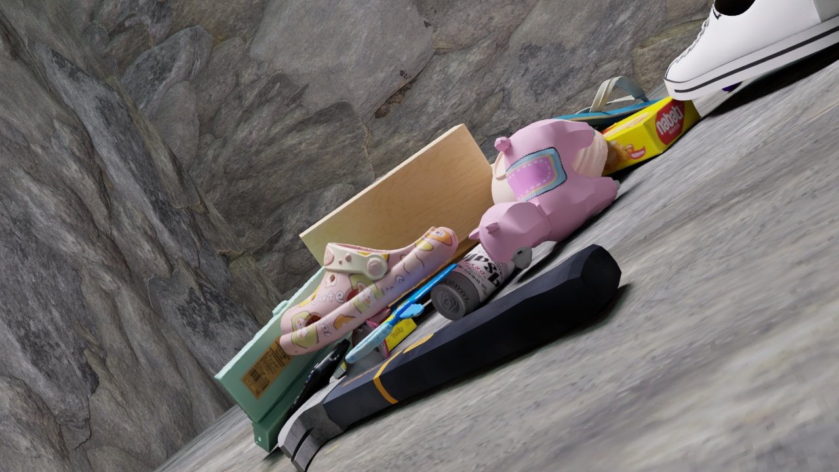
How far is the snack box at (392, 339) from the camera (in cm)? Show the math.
Edges: (331, 380), (416, 324)
Physical size across the line of sight ≈ 13.1 cm
Size in pixels = √((416 − 331)² + (380 − 324)²) = 102 px
Focal length ≈ 600 px
Distance from the camera = focal length × physical size ÷ size in pixels = 600 × 13.1 ÷ 102 = 77.1 cm
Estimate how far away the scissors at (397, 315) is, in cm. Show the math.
Edges: (345, 361), (456, 267)
Physical size across the line of sight ≈ 12.5 cm
Size in pixels = √((456 − 345)² + (361 − 267)²) = 145 px
Distance from the camera = focal length × physical size ÷ size in pixels = 600 × 12.5 ÷ 145 = 51.7 cm
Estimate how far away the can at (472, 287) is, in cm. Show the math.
Edges: (450, 320), (511, 261)
Physical size across the line of sight ≈ 8.2 cm
Size in pixels = √((511 − 450)² + (320 − 261)²) = 85 px
Distance from the camera = focal length × physical size ÷ size in pixels = 600 × 8.2 ÷ 85 = 57.9 cm
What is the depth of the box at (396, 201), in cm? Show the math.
Edges: (318, 262), (481, 149)
Physical size across the line of sight ≈ 26.5 cm
Size in pixels = √((481 − 318)² + (262 − 149)²) = 198 px
Distance from the camera = focal length × physical size ÷ size in pixels = 600 × 26.5 ÷ 198 = 80.3 cm
